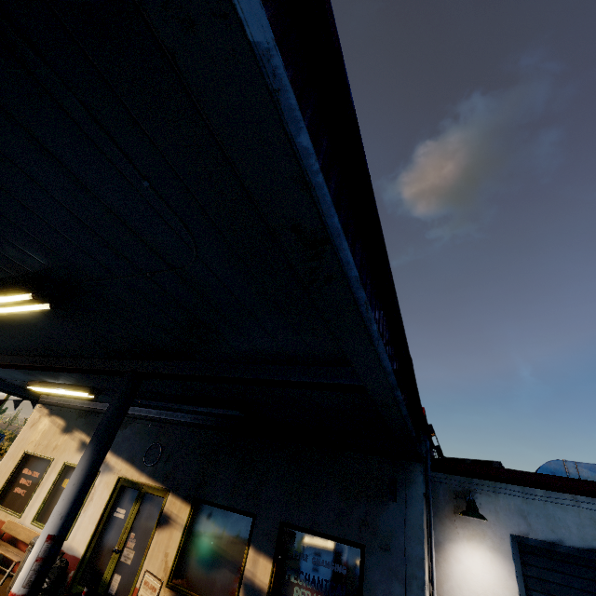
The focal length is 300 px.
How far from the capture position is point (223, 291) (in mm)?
2490

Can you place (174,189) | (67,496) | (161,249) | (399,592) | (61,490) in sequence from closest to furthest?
(174,189) → (161,249) → (67,496) → (399,592) → (61,490)

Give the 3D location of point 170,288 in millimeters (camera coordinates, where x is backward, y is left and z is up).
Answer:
(-2611, 1114, 86)

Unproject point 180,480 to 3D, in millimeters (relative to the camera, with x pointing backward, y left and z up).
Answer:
(-7414, 2931, -4553)

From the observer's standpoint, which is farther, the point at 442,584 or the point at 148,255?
the point at 442,584

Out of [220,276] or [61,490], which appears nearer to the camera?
[220,276]

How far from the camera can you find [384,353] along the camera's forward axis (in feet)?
8.20

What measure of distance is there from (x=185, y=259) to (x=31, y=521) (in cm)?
1122

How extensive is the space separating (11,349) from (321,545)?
7.11 m

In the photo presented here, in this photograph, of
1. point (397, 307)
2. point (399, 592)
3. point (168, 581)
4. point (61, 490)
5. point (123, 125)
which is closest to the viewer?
point (123, 125)

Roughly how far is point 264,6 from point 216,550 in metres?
8.36

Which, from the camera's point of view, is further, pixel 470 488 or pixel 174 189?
pixel 470 488

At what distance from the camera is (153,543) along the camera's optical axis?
679 centimetres

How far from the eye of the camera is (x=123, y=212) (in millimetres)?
1918

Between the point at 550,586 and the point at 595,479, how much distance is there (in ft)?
8.46

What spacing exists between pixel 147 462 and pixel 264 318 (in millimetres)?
7787

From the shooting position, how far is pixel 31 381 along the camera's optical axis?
28.7 feet

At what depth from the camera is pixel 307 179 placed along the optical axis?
1.14 metres

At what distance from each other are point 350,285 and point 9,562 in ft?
40.4

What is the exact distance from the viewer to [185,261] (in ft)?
7.31

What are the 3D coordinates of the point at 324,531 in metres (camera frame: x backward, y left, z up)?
(-5.72, -0.51, -4.48)

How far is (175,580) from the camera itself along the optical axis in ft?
20.5

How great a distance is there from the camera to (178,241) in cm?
205
